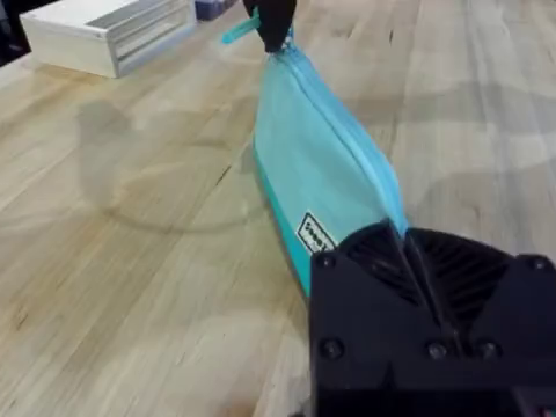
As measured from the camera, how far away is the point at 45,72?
0.55 m

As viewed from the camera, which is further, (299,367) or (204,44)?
(204,44)

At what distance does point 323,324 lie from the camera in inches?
4.85

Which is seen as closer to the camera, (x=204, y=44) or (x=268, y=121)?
(x=268, y=121)

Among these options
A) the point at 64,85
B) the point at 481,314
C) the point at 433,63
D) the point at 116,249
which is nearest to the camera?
the point at 481,314

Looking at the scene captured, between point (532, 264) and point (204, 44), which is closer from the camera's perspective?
point (532, 264)

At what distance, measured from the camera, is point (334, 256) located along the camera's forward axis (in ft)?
0.50

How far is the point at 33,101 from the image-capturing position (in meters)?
0.48

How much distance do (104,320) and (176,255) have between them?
0.06 m

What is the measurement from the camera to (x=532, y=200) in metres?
0.37

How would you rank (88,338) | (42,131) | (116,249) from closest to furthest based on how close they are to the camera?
(88,338)
(116,249)
(42,131)

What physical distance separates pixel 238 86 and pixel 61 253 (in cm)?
32.1

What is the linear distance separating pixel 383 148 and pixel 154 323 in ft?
0.94

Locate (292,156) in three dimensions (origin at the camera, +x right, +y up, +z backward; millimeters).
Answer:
(10, 33, -272)

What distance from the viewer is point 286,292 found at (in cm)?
27.7

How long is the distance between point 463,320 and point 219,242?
8.38 inches

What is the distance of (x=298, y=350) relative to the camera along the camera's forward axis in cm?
24.3

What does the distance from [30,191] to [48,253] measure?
0.267ft

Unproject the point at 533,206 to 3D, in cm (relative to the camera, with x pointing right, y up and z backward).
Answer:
(22.8, 0.2, -36.3)

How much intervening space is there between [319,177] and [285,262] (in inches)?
3.23

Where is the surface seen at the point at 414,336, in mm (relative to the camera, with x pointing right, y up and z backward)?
(38, -36, -116)

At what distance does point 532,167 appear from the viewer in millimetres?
418

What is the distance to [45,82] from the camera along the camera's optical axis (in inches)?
20.56
